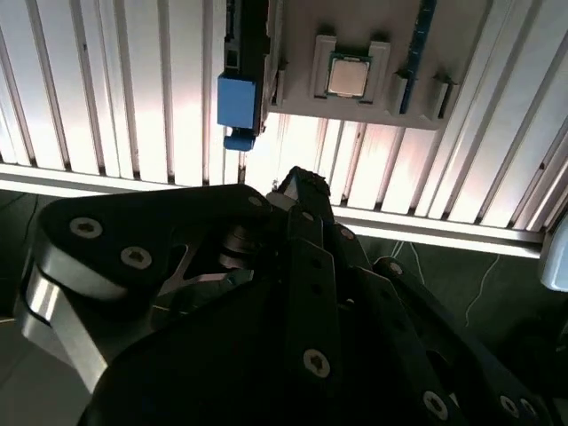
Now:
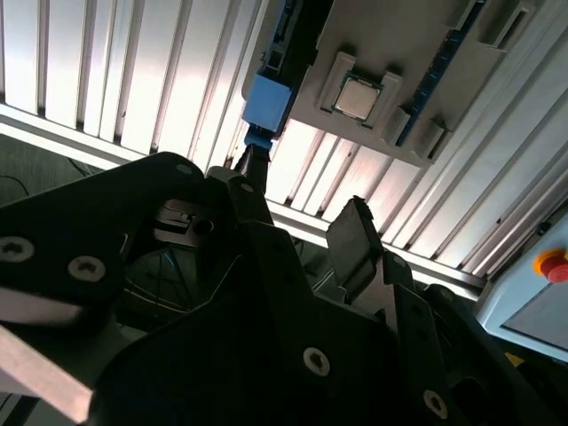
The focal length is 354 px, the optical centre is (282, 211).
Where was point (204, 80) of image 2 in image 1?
[199, 103]
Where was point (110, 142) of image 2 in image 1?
[131, 179]
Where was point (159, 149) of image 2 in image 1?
[176, 175]
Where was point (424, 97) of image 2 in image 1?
[416, 56]
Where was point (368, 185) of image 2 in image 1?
[387, 162]
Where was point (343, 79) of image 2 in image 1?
[328, 61]
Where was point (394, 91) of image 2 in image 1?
[384, 59]
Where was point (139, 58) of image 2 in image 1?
[138, 97]
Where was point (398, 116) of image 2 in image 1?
[395, 83]
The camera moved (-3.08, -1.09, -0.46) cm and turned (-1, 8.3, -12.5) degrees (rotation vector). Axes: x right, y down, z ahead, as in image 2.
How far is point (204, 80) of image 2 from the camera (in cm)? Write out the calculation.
In image 1: (199, 103)
Lens distortion: small
Without the rotation = (199, 103) rotated by (1, -8.3, 12.5) degrees = (170, 70)
Parallax in x = 170 - 204 = -34 px
Pixels from centre = 170 - 282 = -112 px
Depth = (focal length * move right - pixels from centre * move ahead) / parallax = (354 * (-3.08) - (-112) * (-0.46)) / (-34) = (-1090.32 - 51.52) / (-34) = -1141.84 / (-34) = 33.6 cm
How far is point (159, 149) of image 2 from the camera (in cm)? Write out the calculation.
In image 1: (176, 175)
Lens distortion: small
Without the rotation = (176, 175) rotated by (1, -8.3, 12.5) degrees = (129, 137)
Parallax in x = 129 - 159 = -30 px
Pixels from centre = 129 - 282 = -153 px
Depth = (focal length * move right - pixels from centre * move ahead) / parallax = (354 * (-3.08) - (-153) * (-0.46)) / (-30) = (-1090.32 - 70.38) / (-30) = -1160.7 / (-30) = 38.7 cm
